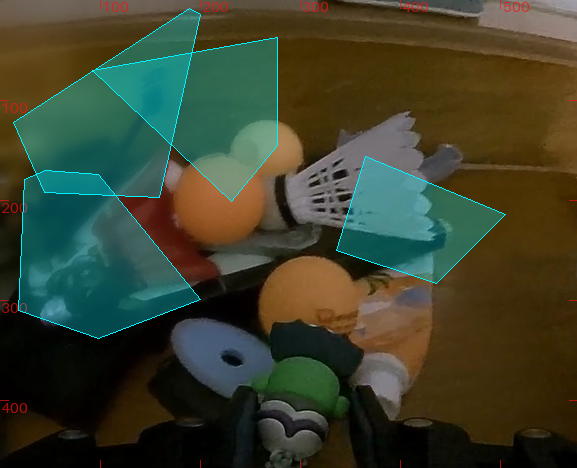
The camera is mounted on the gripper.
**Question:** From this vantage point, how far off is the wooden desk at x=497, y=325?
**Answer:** About 9.5 inches.

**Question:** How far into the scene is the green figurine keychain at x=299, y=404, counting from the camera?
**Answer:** About 5.6 inches.

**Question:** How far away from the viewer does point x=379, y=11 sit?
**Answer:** About 11.6 inches.

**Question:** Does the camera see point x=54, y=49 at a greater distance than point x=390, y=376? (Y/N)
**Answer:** Y.

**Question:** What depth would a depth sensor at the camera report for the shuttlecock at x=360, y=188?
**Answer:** About 9.3 inches.

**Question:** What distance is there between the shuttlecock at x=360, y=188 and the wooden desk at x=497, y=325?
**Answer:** About 3.7 inches.

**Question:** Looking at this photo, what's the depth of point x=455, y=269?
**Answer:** About 10.6 inches.

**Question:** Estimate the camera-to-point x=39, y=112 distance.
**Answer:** About 11.1 inches.

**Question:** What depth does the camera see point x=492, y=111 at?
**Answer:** About 12.5 inches.

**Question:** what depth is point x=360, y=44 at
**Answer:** About 11.2 inches.

